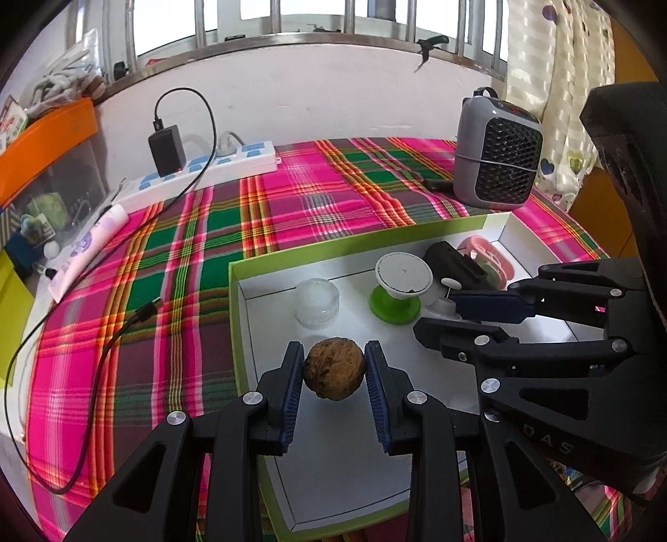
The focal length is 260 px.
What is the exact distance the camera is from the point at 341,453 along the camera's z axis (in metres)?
0.105

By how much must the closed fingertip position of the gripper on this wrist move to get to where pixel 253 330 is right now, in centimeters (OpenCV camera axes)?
(-4.9, -0.6, 2.1)

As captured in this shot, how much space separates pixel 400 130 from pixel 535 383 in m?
0.564

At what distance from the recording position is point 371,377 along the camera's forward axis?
9.6cm

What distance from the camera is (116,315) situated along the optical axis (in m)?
0.156

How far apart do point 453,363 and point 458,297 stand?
4.0 cm

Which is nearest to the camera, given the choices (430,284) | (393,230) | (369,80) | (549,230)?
(430,284)

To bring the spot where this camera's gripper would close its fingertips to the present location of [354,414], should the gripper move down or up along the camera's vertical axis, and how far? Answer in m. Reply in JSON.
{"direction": "down", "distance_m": 0.032}

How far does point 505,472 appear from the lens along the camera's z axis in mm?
40

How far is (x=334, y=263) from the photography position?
17.0 centimetres

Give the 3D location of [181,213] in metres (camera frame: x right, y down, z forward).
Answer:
(-0.178, -0.083, 0.255)

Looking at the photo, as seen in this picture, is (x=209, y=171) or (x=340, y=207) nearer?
(x=340, y=207)

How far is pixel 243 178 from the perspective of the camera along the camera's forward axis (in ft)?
0.997

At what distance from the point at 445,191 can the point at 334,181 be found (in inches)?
5.31

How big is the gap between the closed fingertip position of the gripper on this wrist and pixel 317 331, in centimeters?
2.5

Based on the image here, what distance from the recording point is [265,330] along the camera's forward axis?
0.152 meters

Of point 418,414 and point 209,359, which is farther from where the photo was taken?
point 209,359

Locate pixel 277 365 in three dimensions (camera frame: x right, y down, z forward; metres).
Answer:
(-0.031, 0.046, 0.137)

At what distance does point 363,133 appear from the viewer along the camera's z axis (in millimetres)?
467

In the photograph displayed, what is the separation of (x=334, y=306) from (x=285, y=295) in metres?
0.040

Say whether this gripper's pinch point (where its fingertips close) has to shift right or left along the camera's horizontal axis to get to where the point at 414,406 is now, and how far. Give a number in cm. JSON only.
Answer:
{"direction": "right", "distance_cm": 2.6}

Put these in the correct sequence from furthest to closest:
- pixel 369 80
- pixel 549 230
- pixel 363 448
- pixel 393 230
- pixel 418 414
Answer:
pixel 369 80 > pixel 549 230 > pixel 393 230 > pixel 363 448 > pixel 418 414

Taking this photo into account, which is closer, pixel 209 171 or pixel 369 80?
pixel 209 171

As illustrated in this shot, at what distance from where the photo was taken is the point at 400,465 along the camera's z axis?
99 millimetres

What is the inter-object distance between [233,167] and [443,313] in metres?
0.298

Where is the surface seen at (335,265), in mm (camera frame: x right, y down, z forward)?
(2, -12, 171)

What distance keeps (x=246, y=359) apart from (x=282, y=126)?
451 millimetres
